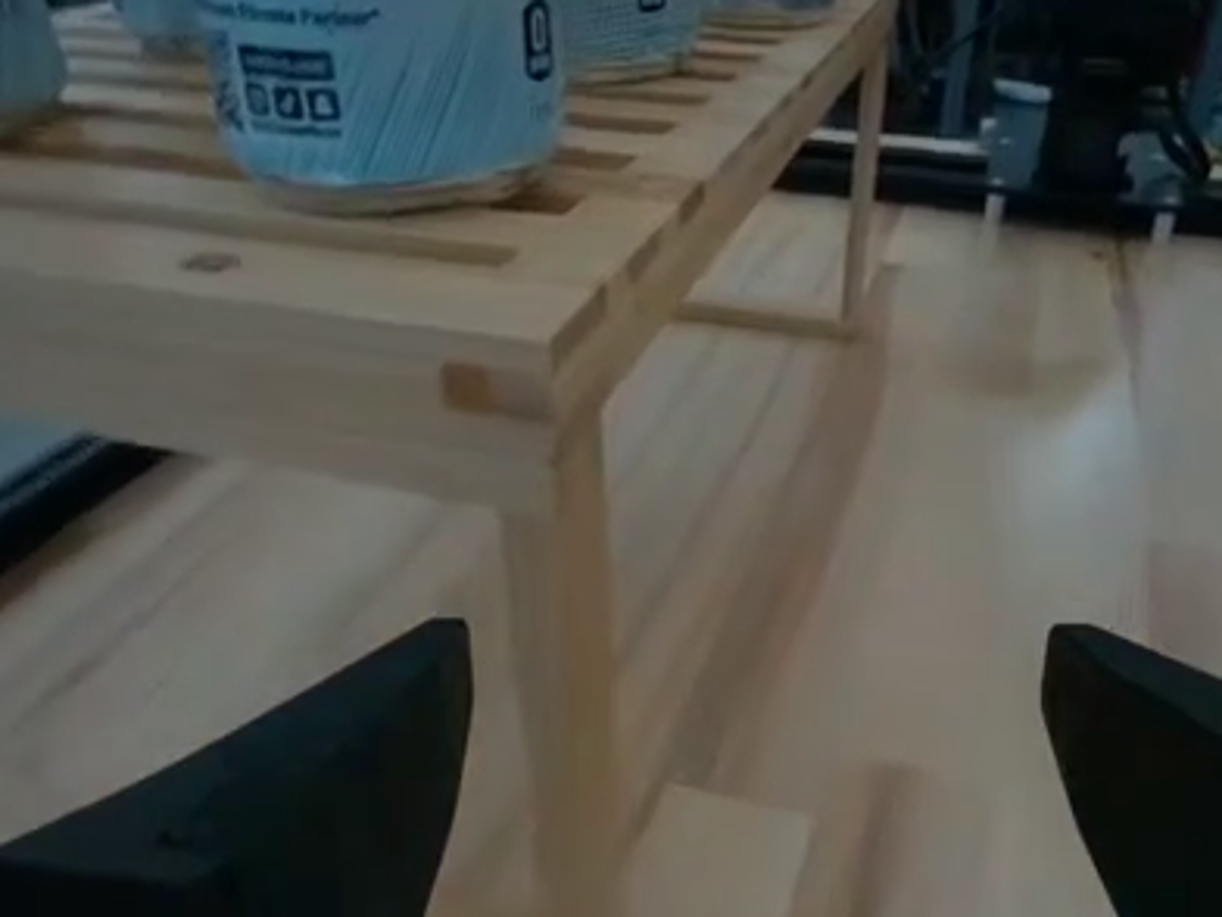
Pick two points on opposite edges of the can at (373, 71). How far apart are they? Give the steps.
Real span ≈ 5.2 cm
Edge pixels: (213, 71), (562, 71)
Apparent span = 562 − 213 = 349 px
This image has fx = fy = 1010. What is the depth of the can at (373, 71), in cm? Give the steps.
Depth = focal length × real span ÷ apparent span = 1010 × 5.2 ÷ 349 = 15.0 cm
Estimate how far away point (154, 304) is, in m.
0.14
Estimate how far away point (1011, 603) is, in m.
0.34
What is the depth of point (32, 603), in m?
0.34
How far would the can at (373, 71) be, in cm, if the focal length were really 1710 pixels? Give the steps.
Depth = focal length × real span ÷ apparent span = 1710 × 5.2 ÷ 349 = 25.5 cm
